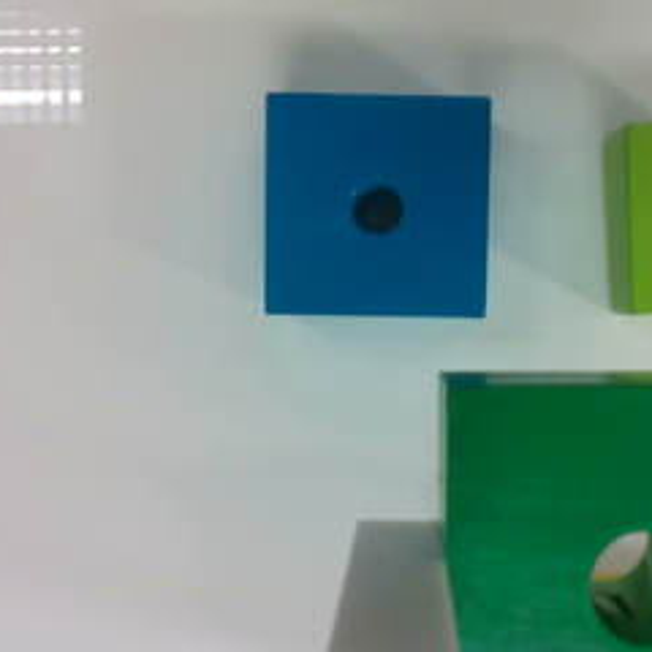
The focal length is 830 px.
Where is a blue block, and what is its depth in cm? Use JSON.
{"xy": [381, 177], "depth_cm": 26.0}
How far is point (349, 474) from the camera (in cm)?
29.3
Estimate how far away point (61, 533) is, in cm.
29.3
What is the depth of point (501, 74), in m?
0.29
